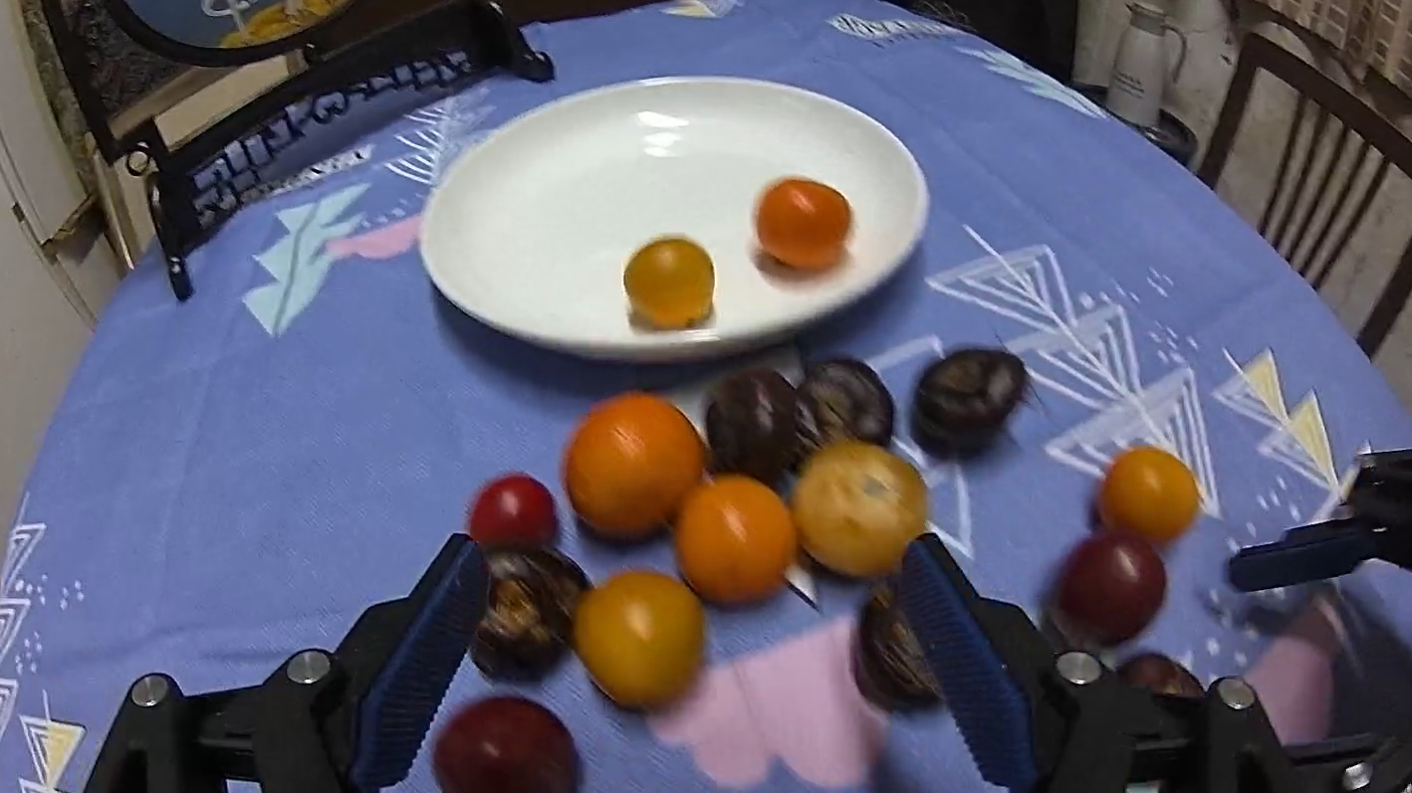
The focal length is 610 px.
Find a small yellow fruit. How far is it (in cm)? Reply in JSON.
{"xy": [670, 278], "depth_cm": 23.5}
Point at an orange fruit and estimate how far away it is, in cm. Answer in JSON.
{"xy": [801, 223], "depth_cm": 25.1}
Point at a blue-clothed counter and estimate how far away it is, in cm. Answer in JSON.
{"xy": [204, 446], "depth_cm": 24.2}
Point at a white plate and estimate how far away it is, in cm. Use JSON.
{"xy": [523, 217], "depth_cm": 32.4}
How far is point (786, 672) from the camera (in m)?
0.165
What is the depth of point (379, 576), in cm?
19.4
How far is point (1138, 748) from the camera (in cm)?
5.3
